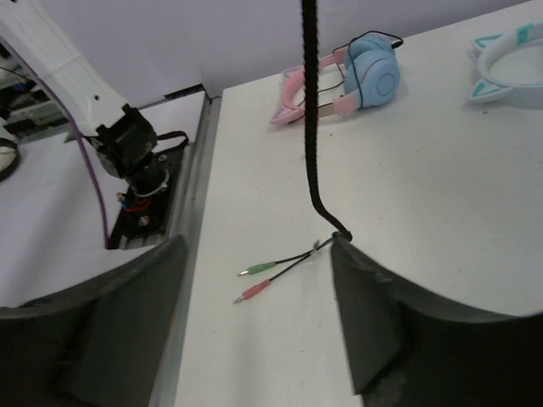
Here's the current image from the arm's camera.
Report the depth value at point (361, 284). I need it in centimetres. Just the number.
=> 9.9
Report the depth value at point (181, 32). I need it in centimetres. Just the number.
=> 68.1
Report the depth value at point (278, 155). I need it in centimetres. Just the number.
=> 53.6
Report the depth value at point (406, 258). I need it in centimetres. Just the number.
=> 36.1
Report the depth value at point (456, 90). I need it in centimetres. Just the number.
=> 51.2
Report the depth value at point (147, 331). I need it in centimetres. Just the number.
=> 10.2
